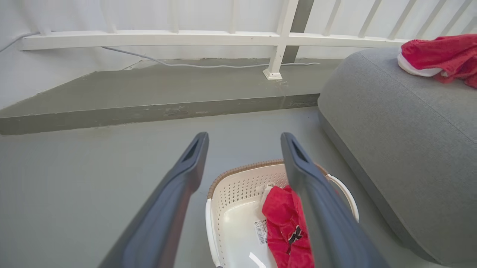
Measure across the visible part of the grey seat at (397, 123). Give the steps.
Real size ≈ 48.9 cm
Endpoints: (397, 48), (397, 236)
Size in the image = 236 − 48 = 188 px
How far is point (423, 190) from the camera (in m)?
0.344
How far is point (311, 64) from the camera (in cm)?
94.7
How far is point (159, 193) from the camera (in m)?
0.069
